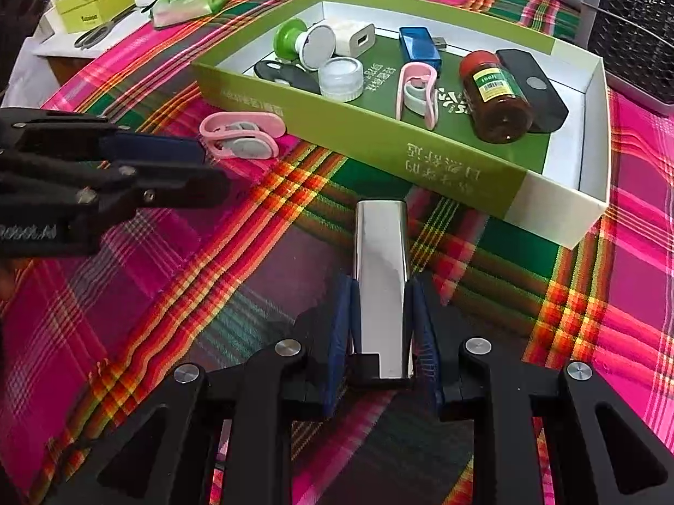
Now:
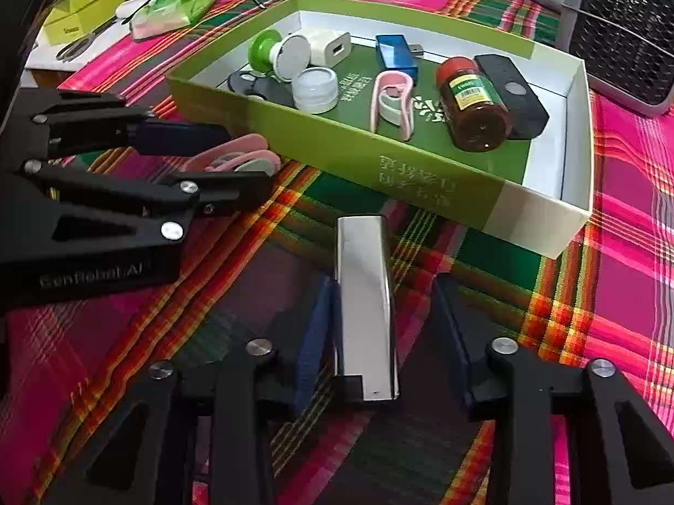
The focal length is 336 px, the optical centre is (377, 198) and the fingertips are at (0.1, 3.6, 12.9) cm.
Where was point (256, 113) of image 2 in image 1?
[283, 100]
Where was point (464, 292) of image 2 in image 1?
[483, 277]
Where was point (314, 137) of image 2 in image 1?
[341, 124]
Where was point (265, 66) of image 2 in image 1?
[291, 55]
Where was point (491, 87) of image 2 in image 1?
[513, 81]
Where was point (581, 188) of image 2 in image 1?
[598, 182]
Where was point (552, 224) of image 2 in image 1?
[570, 214]
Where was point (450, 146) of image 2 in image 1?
[473, 137]
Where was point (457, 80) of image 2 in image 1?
[481, 74]
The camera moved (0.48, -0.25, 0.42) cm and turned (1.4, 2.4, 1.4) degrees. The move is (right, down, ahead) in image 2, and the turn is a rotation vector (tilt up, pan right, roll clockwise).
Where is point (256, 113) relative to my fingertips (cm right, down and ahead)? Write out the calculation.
Same point in image 1: (283, 100)
Lens distortion: too large to triangulate
Depth by eye ≈ 15.3 cm
Right of the camera ≈ -5.9 cm
Down from the camera ≈ -4.2 cm
Offset = (right, down, depth) - fingertips = (-5.9, -4.2, 15.3) - (0.1, 3.6, 12.9) = (-6.0, -7.8, 2.4) cm
Between the fingers? no
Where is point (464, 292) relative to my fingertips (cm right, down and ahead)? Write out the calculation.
Same point in image 1: (483, 277)
Lens distortion: small
With the camera's turn undone = (483, 277) rotated by (-1.4, -2.4, -1.4) degrees = (470, 282)
Disparity in y = 282 - 292 = -10 px
Pixels from centre = 282 - 198 = 84 px
Depth = (focal length · move down - pixels from centre · move ahead) / disparity = (336 · (-0.25) - 84 · 0.42) / (-10) = (-84 - 35.28) / (-10) = -119.28 / (-10) = 11.9 cm
Right of the camera ≈ 3.2 cm
Down from the camera ≈ 3.5 cm
Offset = (right, down, depth) - fingertips = (3.2, 3.5, 11.9) - (0.1, 3.6, 12.9) = (3.1, -0.1, -1.0) cm
Between the fingers? maybe
